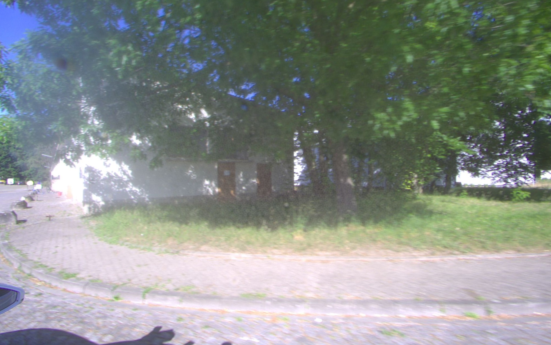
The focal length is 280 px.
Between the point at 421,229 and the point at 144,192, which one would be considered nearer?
the point at 421,229

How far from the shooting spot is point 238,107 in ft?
16.3

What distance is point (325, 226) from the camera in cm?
656

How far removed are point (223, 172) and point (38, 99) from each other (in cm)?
775

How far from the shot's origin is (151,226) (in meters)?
6.74

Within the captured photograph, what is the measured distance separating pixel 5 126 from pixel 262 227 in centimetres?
602

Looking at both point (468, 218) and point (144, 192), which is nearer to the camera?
point (468, 218)

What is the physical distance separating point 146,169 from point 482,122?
1082 cm

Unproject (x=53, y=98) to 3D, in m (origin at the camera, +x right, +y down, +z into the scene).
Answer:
(-4.36, -1.41, 5.66)

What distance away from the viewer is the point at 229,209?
350 inches

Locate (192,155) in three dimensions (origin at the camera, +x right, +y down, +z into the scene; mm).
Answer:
(-1759, -348, 6072)

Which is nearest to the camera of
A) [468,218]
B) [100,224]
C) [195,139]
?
[195,139]

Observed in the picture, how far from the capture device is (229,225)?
23.0 feet

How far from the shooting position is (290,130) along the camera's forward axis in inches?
192

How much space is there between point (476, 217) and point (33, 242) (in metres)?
11.7

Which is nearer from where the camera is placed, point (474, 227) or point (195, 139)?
point (195, 139)

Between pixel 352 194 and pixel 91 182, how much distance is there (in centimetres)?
891

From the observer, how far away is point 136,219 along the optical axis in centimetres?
766

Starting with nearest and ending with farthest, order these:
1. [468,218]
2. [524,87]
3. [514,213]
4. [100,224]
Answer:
1. [524,87]
2. [100,224]
3. [468,218]
4. [514,213]

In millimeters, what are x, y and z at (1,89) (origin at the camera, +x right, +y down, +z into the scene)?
(-5520, -1600, 5790)

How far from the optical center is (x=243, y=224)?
23.9 feet

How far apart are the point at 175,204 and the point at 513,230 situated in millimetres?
9627

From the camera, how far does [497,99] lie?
19.4 ft
